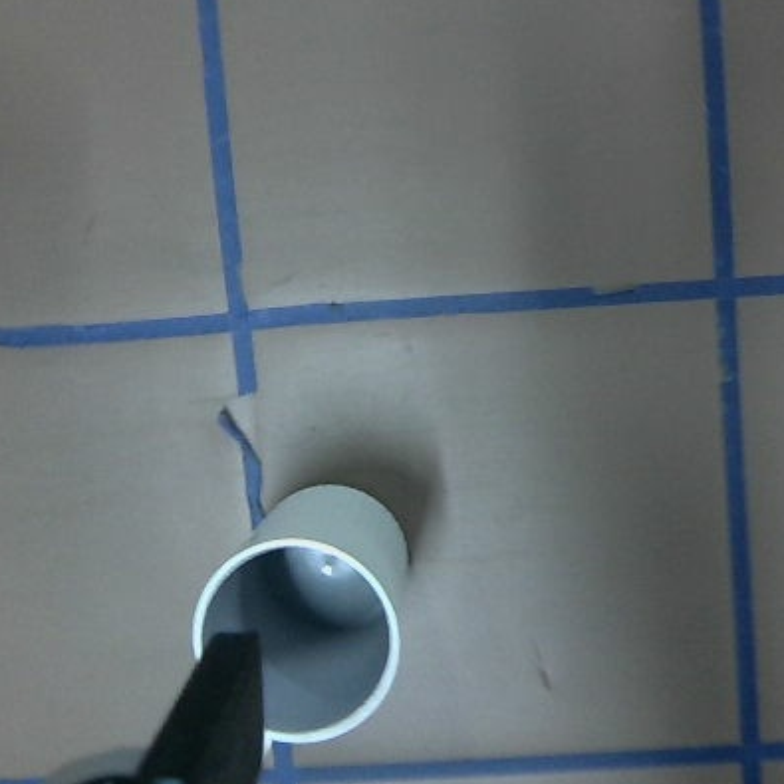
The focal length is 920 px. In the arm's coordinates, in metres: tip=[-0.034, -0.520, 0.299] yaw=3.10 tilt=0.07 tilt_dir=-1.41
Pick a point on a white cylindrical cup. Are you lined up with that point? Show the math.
White cylindrical cup: at (314, 580)
Where the gripper would land: (502, 413)
Error right in the picture ~ -0.096 m
Error up in the picture ~ -0.082 m
Picture right, in the arm's axes = (cos(yaw), sin(yaw)) = (cos(3.10), sin(3.10)) = (-0.999, 0.042)
Picture up, in the arm's axes = (-sin(yaw), cos(yaw)) = (-0.042, -0.999)
Move = error right * picture right + error up * picture up = -0.096 * (-0.999, 0.042) + (-0.082) * (-0.042, -0.999) = (0.099, 0.078) m
Goal = tip + move = (-0.034, -0.520) + (0.099, 0.078) = (0.065, -0.442) m
Distance to move = sqrt(0.099**2 + 0.078**2) = 0.126 m
Lined up (within 0.02 m)? 0.126 >= 0.02, so no
